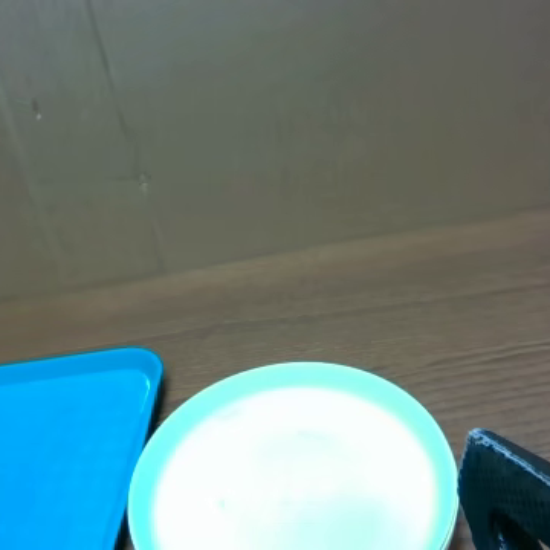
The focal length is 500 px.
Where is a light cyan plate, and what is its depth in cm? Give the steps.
Pixel: (335, 480)
Edges: (141, 456), (452, 456)
Apparent size = 452 - 141 = 311 px
Real size ~ 18.9 cm
Distance = focal length * real size / apparent size = 500 * 18.9 / 311 = 30.4 cm
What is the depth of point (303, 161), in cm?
58.3
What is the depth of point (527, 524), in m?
0.075
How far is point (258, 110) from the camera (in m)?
0.563
